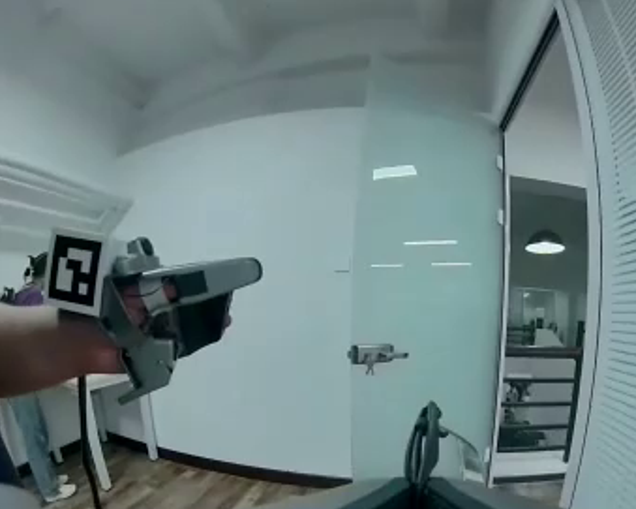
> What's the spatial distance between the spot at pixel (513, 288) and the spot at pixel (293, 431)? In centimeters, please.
Straight line: 201.9 cm.
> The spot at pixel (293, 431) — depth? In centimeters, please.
Maybe 162.2 cm.
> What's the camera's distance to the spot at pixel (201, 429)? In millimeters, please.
It's about 1849 mm away.
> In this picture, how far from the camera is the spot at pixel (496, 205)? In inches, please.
I'd estimate 54.6 in.
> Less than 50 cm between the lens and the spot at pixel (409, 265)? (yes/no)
no
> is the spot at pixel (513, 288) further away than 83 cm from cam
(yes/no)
yes
